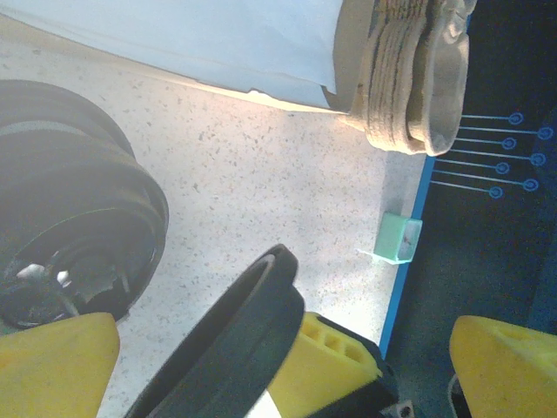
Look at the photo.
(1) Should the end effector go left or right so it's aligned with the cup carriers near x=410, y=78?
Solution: right
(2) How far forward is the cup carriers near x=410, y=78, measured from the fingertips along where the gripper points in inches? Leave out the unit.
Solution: 7.7
